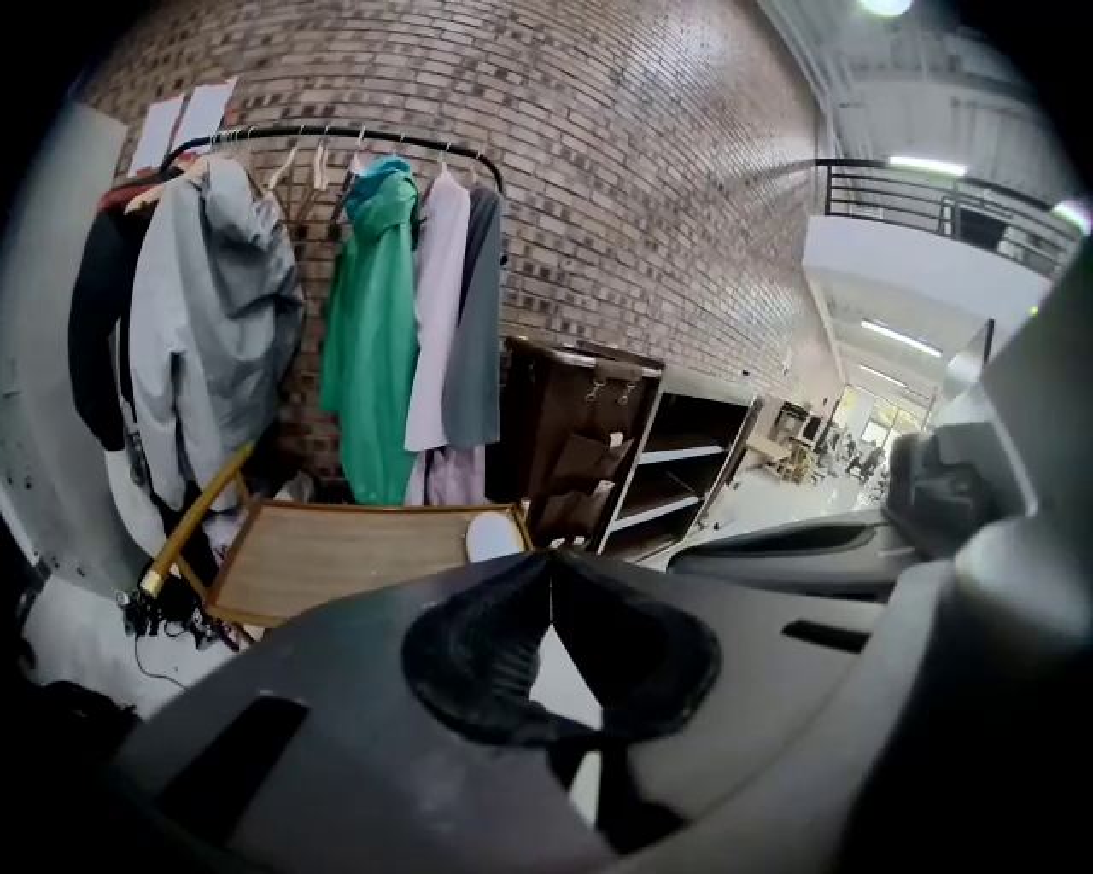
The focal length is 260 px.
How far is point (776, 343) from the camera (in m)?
2.02
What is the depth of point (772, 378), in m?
2.27
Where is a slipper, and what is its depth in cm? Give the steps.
Pixel: (496, 535)
Edges: (467, 541), (516, 530)
Apparent span = √((516 − 467)² + (541 − 530)²) = 50 px
Real span ≈ 10.4 cm
Depth = focal length × real span ÷ apparent span = 260 × 10.4 ÷ 50 = 54.1 cm
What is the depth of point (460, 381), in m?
0.48
